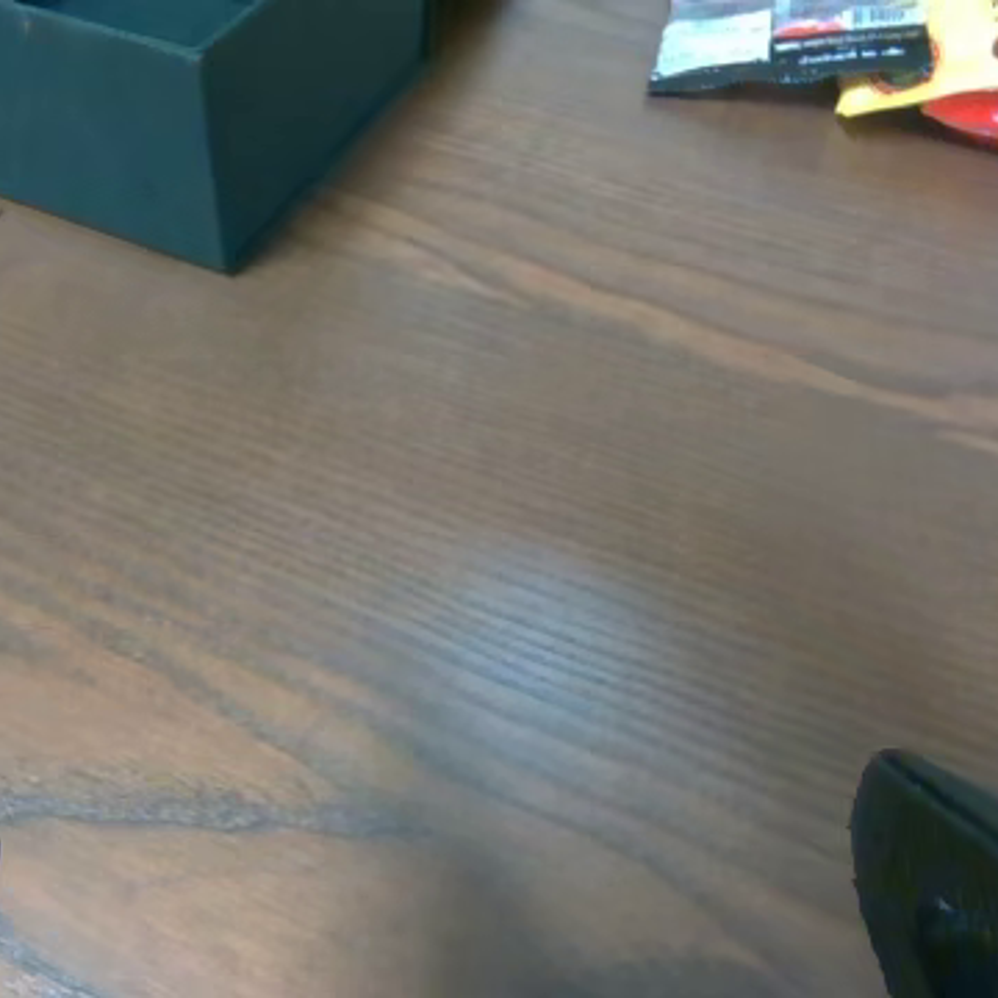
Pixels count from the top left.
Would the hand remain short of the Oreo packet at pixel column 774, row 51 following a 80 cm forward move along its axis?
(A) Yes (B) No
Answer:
(B) No
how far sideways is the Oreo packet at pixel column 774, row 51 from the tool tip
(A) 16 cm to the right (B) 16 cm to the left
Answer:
(A) 16 cm to the right
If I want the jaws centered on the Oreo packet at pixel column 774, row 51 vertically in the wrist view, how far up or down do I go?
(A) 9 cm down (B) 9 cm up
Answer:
(B) 9 cm up
